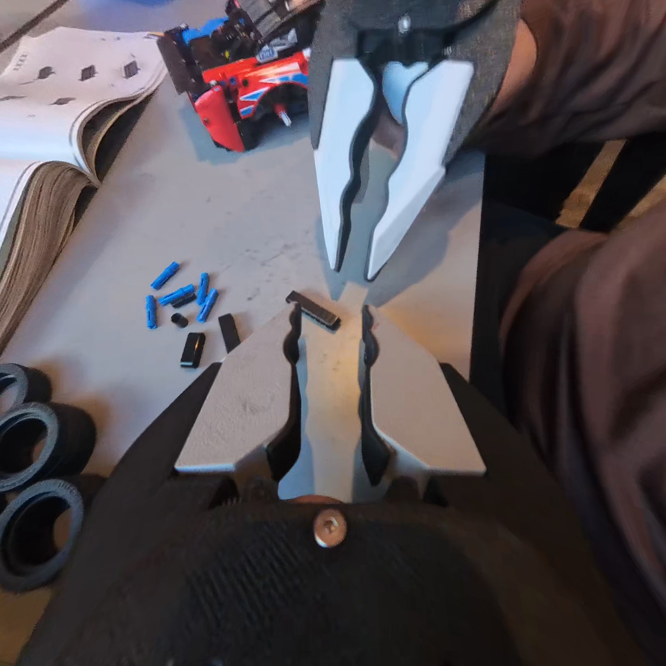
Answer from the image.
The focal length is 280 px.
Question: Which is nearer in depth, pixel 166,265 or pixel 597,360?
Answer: pixel 597,360

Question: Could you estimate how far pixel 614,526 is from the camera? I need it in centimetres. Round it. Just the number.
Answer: 15

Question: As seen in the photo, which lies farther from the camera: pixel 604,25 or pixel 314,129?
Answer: pixel 604,25

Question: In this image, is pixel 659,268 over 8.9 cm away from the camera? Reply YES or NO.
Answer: YES.

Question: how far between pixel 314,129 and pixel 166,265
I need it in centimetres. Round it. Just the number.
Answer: 14

